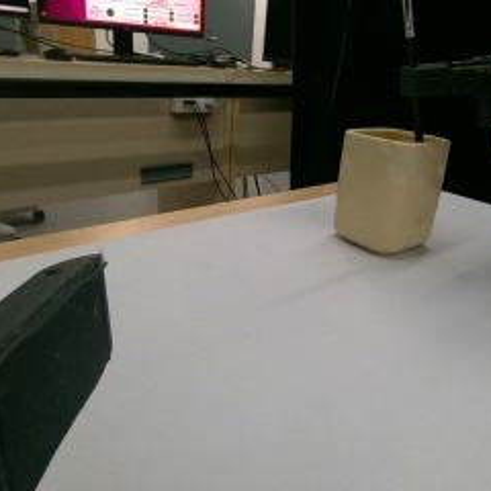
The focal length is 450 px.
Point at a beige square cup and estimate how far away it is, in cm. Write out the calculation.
Position in the image: (391, 168)
Endpoints: (338, 182), (439, 200)
Size in the image = sqrt((439 - 338)^2 + (200 - 182)^2) = 103 px
Real size: about 9.9 cm
Depth = focal length * real size / size in the image = 450 * 9.9 / 103 = 43.3 cm
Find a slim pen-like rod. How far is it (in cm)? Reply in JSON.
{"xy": [416, 99], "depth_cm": 39.6}
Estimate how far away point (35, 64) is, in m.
1.193
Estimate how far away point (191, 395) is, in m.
0.239
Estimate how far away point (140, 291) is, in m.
0.339
